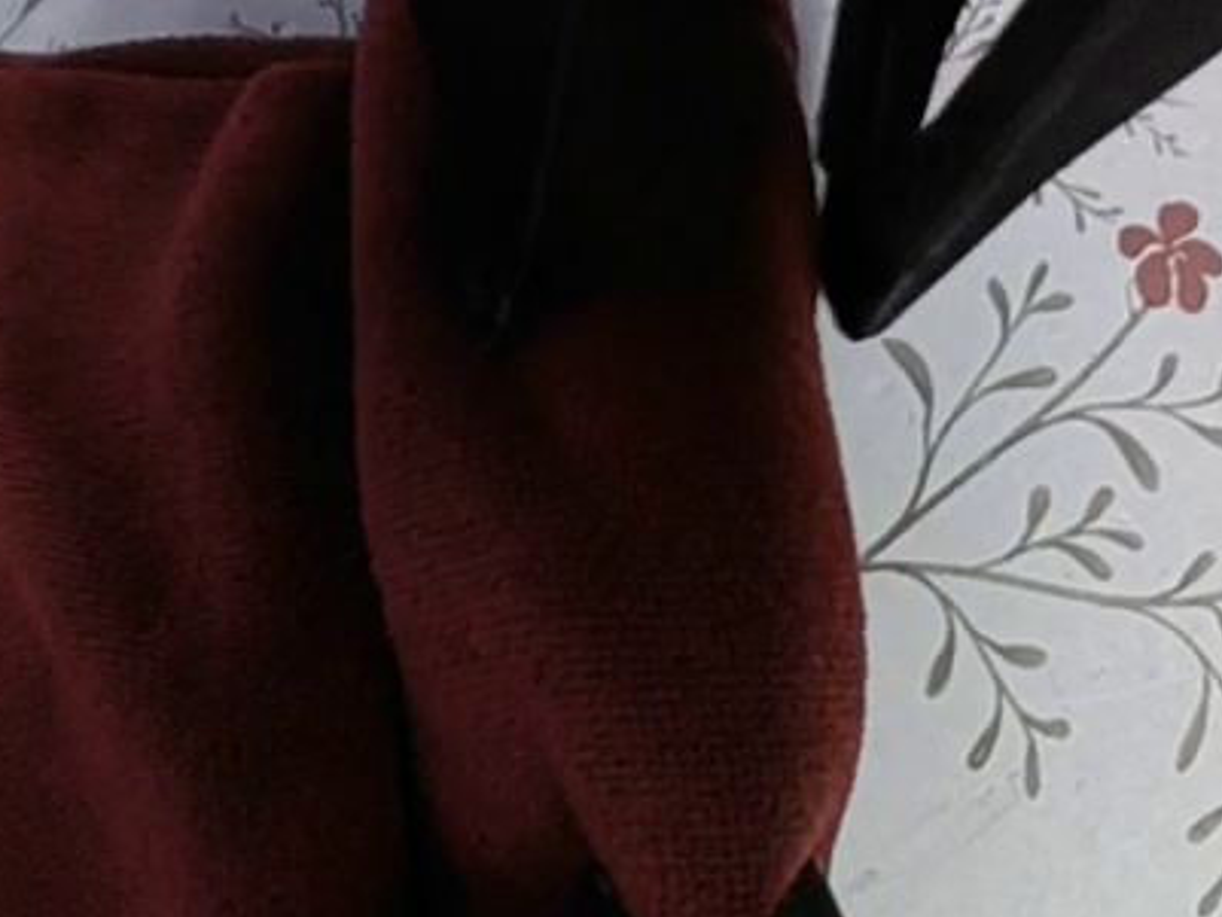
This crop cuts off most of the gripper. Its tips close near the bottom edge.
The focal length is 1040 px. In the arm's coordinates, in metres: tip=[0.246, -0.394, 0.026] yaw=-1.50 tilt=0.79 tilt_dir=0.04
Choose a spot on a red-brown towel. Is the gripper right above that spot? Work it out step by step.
Red-brown towel: at (178, 586)
Going straight down, the gripper lands at: (704, 896)
Gap right in the image: about -0.060 m
Gap up in the image: about 0.030 m
Image right, in the arm's axes = (cos(yaw), sin(yaw)) = (cos(-1.50), sin(-1.50)) = (0.071, -0.997)
Image up, in the arm's axes = (-sin(yaw), cos(yaw)) = (0.997, 0.071)
Move = gap right * image right + gap up * image up = -0.060 * (0.071, -0.997) + 0.030 * (0.997, 0.071) = (0.026, 0.062) m
Goal = tip + move = (0.246, -0.394) + (0.026, 0.062) = (0.272, -0.332) m
Length of the move = sqrt(0.026^2 + 0.062^2) = 0.067 m
Lined up (within 0.02 m)? 0.067 >= 0.02, so no
